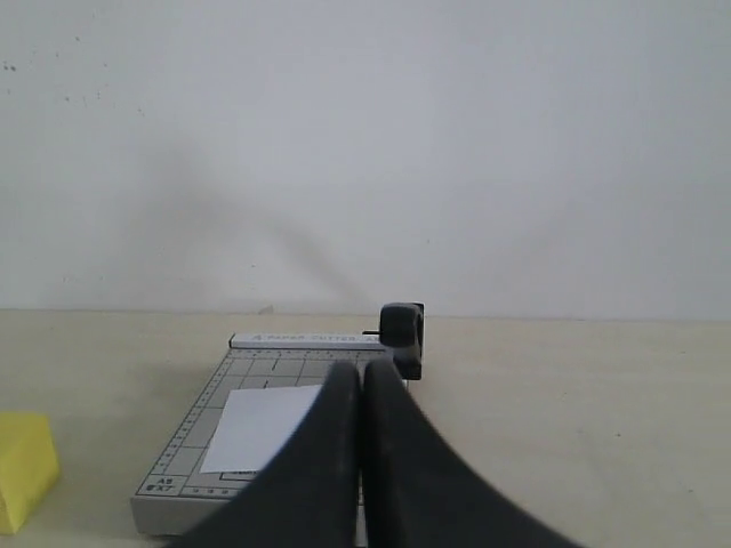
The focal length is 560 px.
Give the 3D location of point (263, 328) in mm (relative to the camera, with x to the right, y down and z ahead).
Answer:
(-124, 97, 694)

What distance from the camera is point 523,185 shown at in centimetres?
63.9

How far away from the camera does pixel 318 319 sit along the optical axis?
2.333 feet

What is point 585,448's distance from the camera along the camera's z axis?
1.537 ft

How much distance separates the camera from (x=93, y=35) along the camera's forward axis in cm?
62.6

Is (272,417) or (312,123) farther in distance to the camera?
(312,123)

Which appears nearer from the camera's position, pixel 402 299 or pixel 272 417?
pixel 272 417

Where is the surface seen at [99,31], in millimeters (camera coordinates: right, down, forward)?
(-290, -240, 624)

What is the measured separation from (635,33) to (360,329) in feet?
1.424

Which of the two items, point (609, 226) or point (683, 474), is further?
point (609, 226)

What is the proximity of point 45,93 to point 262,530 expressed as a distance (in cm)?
72.3

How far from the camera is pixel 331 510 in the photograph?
66mm

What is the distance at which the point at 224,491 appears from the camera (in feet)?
1.254

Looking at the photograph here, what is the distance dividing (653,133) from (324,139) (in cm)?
35.5

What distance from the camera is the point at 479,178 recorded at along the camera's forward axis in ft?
2.102

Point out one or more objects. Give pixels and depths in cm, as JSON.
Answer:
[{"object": "sheet", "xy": [260, 428], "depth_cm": 44.6}]

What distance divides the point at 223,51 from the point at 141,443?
40.6cm

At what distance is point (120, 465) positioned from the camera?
464 millimetres
